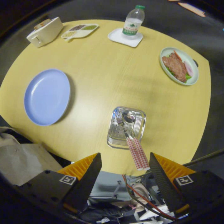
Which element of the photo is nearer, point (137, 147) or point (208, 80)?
point (137, 147)

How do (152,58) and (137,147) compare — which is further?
(152,58)

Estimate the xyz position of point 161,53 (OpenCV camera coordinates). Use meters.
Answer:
(0.176, -0.267, 0.302)

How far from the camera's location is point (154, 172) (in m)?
0.10

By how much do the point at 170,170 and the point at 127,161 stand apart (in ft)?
0.89

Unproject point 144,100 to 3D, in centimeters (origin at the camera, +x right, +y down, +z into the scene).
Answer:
(10.7, -4.4, 32.3)

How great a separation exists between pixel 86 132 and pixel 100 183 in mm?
1132

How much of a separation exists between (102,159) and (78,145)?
0.326ft

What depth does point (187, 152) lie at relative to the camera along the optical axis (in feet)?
1.02

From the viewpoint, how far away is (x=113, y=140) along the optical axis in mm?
313

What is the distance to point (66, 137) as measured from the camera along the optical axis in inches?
12.87

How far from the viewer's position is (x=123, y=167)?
319 millimetres

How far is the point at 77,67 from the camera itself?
0.33 m

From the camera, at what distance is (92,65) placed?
330mm

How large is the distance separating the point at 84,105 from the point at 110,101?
0.08 metres

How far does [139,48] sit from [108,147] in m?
0.46

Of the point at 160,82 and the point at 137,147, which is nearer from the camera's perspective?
the point at 137,147

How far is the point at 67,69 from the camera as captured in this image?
32.9cm

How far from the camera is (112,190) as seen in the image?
0.95m

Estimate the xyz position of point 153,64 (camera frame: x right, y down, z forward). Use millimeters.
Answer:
(149, -211, 328)

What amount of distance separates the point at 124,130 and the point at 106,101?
0.12 m
